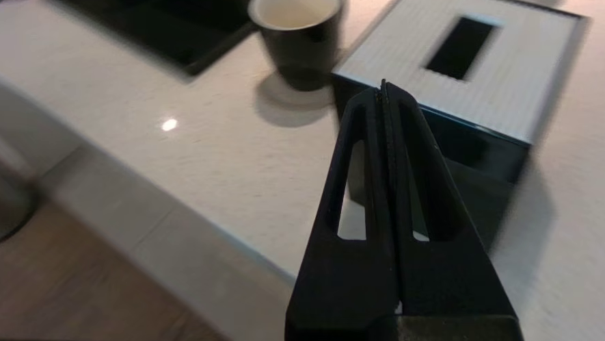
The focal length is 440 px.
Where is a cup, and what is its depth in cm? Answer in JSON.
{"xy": [299, 7], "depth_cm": 47.4}
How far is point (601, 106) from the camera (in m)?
0.422
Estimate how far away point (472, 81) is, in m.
0.245
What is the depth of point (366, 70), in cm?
26.0
